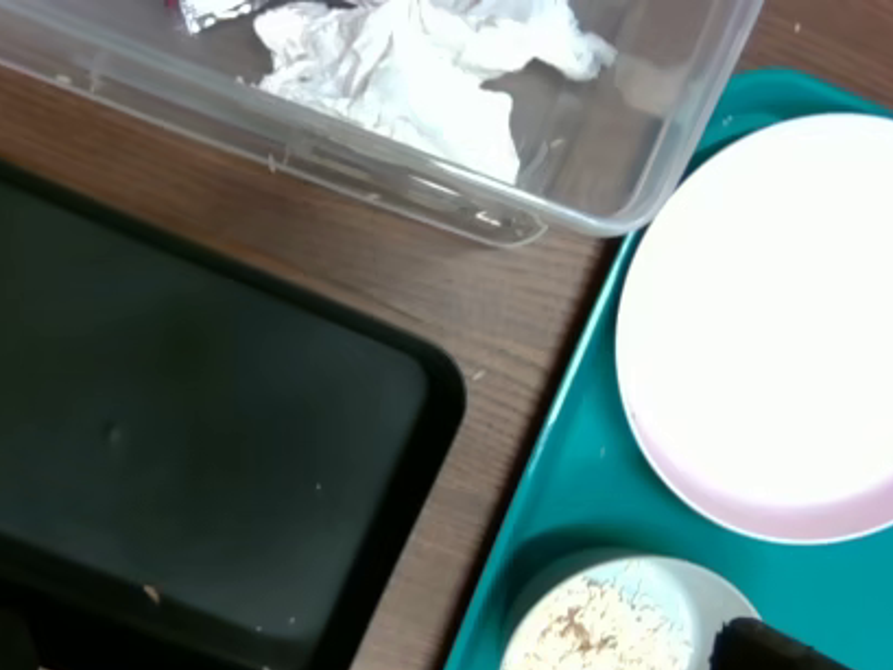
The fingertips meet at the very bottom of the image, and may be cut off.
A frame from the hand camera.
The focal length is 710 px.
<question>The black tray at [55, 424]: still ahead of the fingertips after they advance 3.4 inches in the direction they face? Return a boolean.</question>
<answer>true</answer>
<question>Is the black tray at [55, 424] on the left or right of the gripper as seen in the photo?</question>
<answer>left</answer>
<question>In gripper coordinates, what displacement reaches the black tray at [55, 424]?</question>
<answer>left 5.6 inches, down 3.1 inches, forward 8.1 inches</answer>
